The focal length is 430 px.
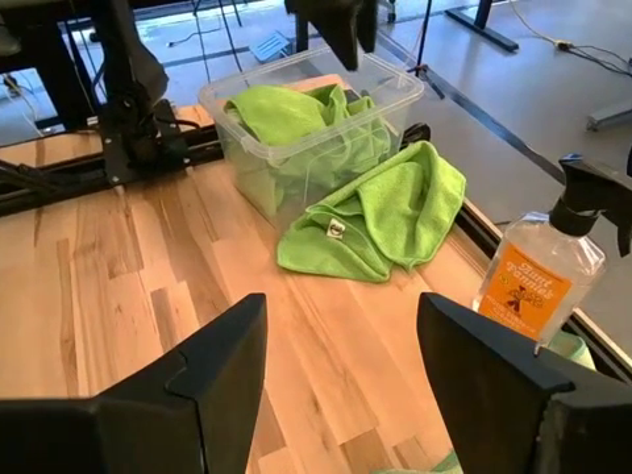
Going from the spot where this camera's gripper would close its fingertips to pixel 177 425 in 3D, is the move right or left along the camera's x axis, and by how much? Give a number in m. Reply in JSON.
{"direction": "left", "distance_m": 0.026}

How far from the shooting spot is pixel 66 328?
0.479m

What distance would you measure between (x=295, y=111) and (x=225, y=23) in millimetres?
2939

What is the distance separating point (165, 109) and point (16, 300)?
0.389 meters

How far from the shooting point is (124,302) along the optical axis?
0.503 metres

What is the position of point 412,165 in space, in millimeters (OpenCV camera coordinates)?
(139, -103, 616)

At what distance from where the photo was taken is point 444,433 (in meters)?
0.402

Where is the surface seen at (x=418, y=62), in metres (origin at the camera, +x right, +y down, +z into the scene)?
(0.665, -1.139, 2.789)

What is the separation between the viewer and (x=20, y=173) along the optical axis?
57.6cm

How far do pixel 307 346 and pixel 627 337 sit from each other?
1.397 m

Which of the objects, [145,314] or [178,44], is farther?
[178,44]

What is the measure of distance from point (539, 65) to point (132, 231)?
2.986 m

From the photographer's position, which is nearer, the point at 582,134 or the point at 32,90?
the point at 582,134

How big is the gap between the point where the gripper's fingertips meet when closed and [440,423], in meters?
0.357

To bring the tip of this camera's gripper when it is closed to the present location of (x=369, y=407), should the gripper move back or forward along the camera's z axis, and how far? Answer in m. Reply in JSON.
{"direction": "forward", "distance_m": 0.310}

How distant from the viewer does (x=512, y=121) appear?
2337mm

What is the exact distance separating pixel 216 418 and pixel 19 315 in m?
0.542

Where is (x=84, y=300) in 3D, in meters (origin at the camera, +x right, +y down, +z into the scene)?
(-0.277, 0.077, 0.504)

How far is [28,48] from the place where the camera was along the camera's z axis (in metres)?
0.867

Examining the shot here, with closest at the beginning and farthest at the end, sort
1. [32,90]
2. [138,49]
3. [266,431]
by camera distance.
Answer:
[266,431] → [138,49] → [32,90]

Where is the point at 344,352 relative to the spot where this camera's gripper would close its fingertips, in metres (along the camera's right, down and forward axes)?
(0.022, 0.105, 0.350)

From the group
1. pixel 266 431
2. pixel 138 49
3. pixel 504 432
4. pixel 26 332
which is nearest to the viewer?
pixel 504 432

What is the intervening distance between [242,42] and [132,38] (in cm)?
273.0

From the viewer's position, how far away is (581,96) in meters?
2.495

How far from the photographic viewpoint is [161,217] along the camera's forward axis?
60.1 cm

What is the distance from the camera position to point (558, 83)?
260.8cm

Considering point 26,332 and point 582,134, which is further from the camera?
point 582,134
